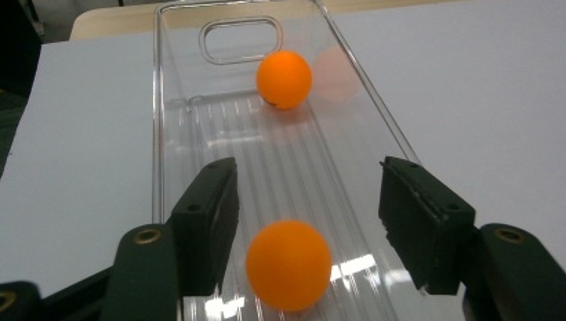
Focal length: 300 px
**Question:** Camera-to-pixel (282,100) range? Answer in mm. Format: JSON
**Answer:** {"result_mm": 210}

**Question:** How far does pixel (438,276) lie from the point of view of this shot? Answer in mm. Format: JSON
**Answer:** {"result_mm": 74}

**Question:** Say the depth of pixel (403,299). Answer in mm. Format: JSON
**Answer:** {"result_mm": 155}

**Question:** Camera distance of pixel (148,114)? Answer in mm. Format: JSON
**Answer:** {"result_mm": 227}

**Question:** Would pixel (298,92) be more than 130 mm from the camera in this shot? Format: JSON
**Answer:** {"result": true}

